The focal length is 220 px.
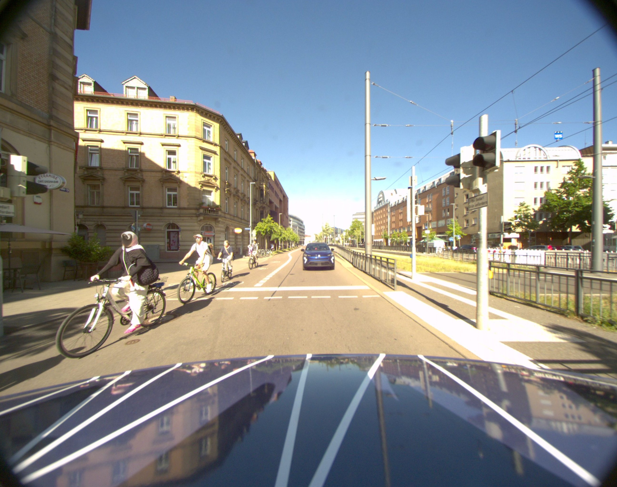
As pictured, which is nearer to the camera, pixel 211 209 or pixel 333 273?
pixel 333 273

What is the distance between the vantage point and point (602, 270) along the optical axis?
10134mm

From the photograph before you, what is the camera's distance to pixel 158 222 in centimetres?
2202

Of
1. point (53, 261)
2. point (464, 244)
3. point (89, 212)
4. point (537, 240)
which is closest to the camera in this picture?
point (53, 261)

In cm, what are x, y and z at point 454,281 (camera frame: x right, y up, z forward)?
(604, -149, 905)

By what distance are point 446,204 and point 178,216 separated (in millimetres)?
59004

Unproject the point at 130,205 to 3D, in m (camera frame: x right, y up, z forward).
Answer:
(-18.26, 4.11, 22.10)

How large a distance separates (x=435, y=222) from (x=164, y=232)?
63133mm

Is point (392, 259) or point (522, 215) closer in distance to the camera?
point (392, 259)

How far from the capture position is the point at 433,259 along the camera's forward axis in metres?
19.5

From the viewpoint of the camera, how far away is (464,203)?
47770mm

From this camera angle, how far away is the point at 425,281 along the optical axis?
882cm

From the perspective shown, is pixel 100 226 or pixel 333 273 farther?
pixel 100 226

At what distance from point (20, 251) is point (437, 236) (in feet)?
200

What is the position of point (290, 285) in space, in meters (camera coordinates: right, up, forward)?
(-0.76, -1.57, 8.54)

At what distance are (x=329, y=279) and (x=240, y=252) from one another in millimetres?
23771

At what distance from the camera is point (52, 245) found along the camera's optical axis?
8.65 metres

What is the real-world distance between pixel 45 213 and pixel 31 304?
4724 mm

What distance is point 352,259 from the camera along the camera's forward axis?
46.7 ft

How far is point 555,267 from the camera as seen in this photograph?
14.2 meters

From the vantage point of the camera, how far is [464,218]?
47.8 metres

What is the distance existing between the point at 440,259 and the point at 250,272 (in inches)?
629

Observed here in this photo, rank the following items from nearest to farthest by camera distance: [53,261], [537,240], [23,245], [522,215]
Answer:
[23,245], [53,261], [522,215], [537,240]
